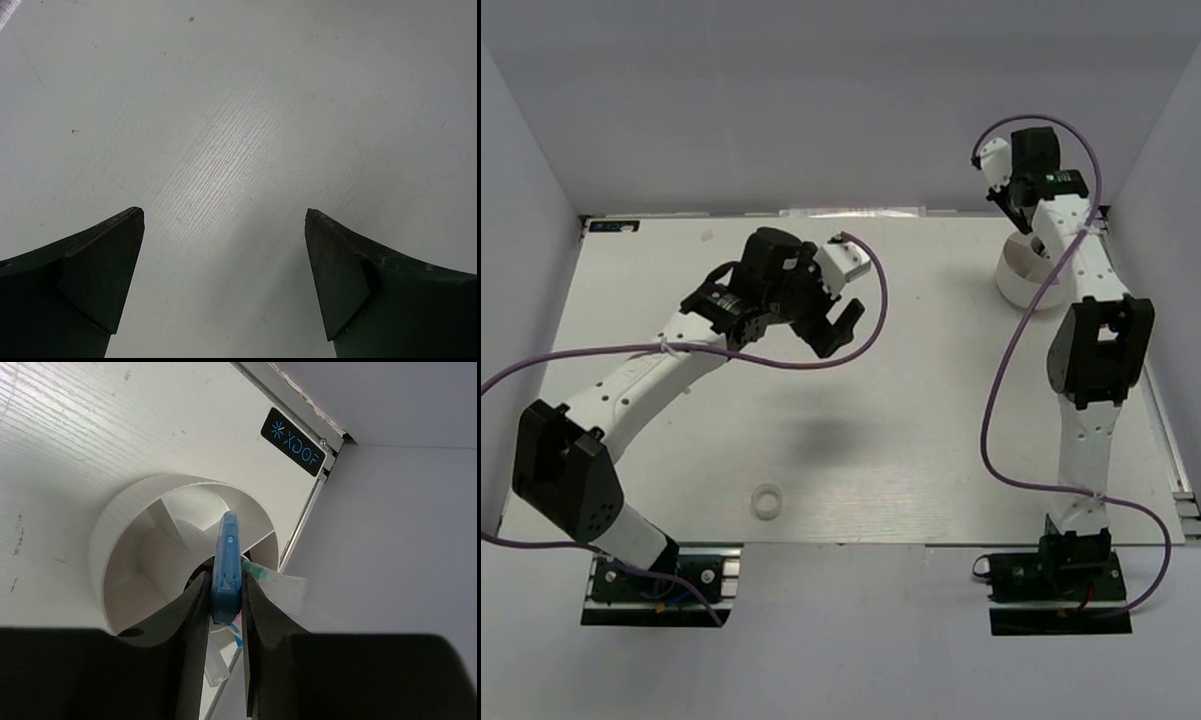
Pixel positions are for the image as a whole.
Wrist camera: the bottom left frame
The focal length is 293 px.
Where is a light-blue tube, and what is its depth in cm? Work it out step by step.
Location: (227, 551)
Edge pixels: (213, 567), (241, 568)
Size in the image = √((241 - 213)² + (568 - 567)²) = 28 px
Real size ≈ 1.3 cm
Depth = focal length · real size / size in the image = 293 · 1.3 / 28 = 13.6 cm
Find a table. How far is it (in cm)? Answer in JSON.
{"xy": [74, 429], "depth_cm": 22.8}
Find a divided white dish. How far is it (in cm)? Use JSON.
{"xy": [112, 537], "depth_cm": 18.3}
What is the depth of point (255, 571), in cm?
19.7
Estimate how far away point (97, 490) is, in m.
0.250
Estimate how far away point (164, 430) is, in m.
0.266
